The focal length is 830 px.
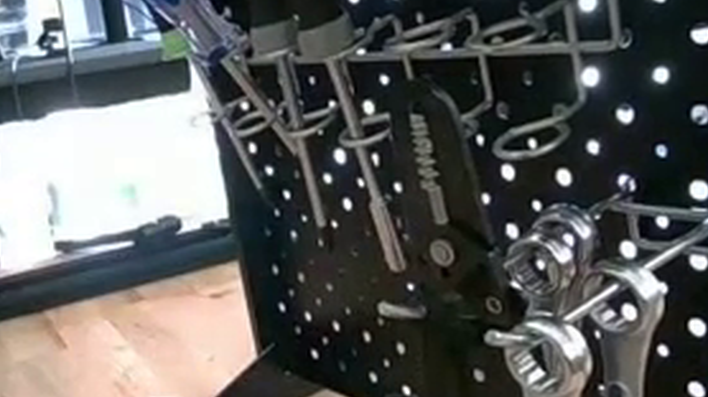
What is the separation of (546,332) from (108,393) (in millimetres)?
360

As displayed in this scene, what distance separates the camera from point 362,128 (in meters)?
0.347

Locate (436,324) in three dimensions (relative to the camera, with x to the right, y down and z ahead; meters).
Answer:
(0.036, 0.057, 0.378)

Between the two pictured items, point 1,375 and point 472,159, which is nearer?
point 472,159

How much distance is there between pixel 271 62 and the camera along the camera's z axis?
1.221 ft

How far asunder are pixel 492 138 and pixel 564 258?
5.7cm

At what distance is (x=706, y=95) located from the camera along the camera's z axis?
26.9 cm

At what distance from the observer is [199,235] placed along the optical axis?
2.767ft

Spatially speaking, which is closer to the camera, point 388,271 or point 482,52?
point 482,52

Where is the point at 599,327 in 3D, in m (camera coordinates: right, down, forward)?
(0.080, 0.043, 0.288)

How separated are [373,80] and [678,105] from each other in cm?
11.0

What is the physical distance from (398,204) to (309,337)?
0.484 ft

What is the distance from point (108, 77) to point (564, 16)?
888 mm

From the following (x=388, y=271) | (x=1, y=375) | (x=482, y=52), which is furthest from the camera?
(x=1, y=375)

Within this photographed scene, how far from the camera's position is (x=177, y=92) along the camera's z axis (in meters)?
1.144

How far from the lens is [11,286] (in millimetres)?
753

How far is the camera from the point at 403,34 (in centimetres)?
31.7

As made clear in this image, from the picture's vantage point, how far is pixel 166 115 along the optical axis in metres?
1.203

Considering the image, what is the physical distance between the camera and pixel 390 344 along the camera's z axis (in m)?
0.425

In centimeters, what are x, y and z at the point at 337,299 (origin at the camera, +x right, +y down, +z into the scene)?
(-1.0, 5.4, 44.8)

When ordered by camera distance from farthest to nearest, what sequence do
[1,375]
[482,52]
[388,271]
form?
[1,375] > [388,271] > [482,52]

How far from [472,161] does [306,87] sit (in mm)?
89

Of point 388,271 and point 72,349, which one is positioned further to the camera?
point 72,349
